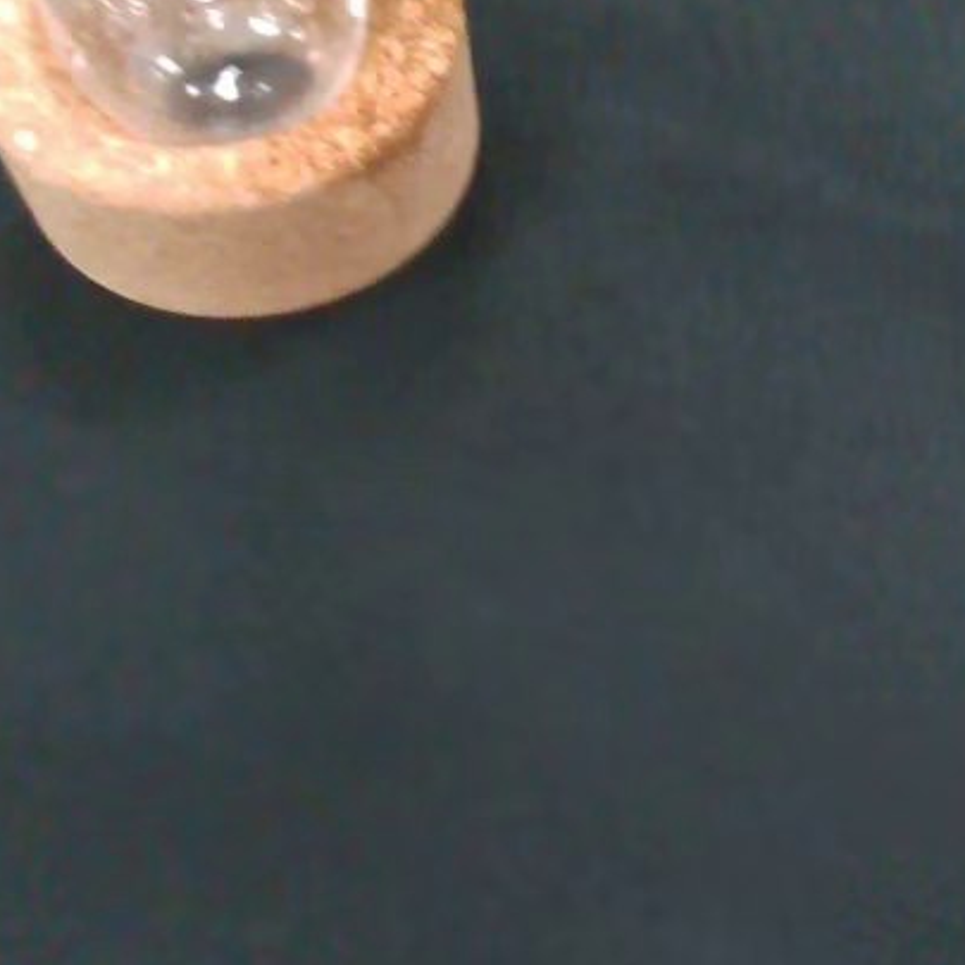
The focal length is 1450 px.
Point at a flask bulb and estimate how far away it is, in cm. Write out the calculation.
Location: (206, 22)
Opposite edges: (63, 42), (363, 42)
Apparent size = 363 - 63 = 300 px
Actual size ≈ 4.4 cm
Depth = focal length * actual size / apparent size = 1450 * 4.4 / 300 = 21.3 cm
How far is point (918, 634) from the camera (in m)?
0.226
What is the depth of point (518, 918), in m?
0.204
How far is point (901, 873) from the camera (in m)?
0.210
